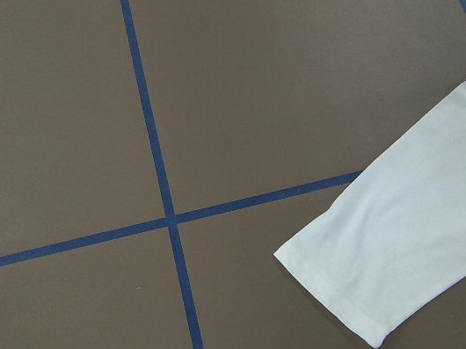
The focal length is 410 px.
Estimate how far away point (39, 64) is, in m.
0.47
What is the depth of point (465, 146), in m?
0.45
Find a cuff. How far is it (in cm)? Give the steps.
Position in the image: (329, 293)
Edges: (281, 247), (382, 341)
Apparent size = √((382 − 281)² + (341 − 247)²) = 138 px
True size ≈ 13.1 cm
Distance = focal length × true size / apparent size = 410 × 13.1 / 138 = 38.9 cm
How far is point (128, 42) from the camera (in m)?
0.48
